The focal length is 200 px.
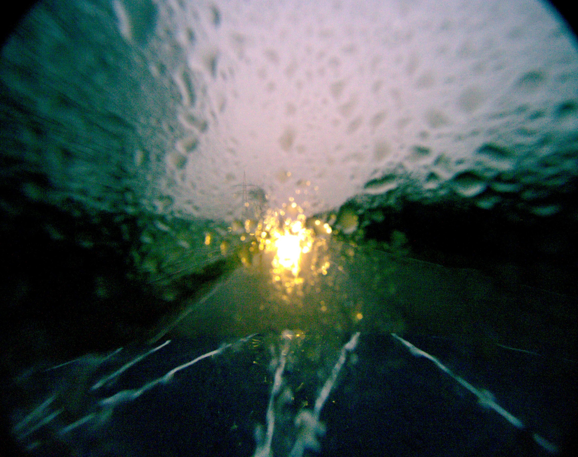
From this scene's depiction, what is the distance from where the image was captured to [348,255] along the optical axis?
1235 centimetres

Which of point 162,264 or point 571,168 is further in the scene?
point 162,264

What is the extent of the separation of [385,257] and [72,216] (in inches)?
473

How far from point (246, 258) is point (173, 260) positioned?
48.5ft

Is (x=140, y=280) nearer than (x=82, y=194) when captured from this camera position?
No

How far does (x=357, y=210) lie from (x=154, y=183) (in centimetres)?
3140

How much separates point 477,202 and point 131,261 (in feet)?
49.0

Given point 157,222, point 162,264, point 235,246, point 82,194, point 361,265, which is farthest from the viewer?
point 235,246

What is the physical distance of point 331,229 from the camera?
5073cm

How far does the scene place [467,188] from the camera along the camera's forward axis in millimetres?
11893

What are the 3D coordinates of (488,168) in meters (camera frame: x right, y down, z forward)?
(9.89, -3.10, 10.10)

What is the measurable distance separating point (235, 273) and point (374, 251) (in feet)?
32.9

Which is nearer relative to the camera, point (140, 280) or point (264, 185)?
point (140, 280)

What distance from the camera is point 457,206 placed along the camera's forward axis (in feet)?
39.5

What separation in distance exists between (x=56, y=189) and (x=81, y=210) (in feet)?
4.37

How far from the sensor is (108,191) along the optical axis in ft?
20.3

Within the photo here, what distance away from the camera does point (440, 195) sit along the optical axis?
14.3 m

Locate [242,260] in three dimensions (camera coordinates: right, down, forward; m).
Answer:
(-2.70, 1.67, 11.49)

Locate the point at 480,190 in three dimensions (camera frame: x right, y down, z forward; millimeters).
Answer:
(10718, -2250, 11428)

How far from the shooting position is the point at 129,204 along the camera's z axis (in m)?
6.41

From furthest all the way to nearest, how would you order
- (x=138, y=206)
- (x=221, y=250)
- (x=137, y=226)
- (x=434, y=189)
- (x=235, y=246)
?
(x=235, y=246), (x=221, y=250), (x=434, y=189), (x=138, y=206), (x=137, y=226)

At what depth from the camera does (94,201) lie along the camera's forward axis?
5.92 m

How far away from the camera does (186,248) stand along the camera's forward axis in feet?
121
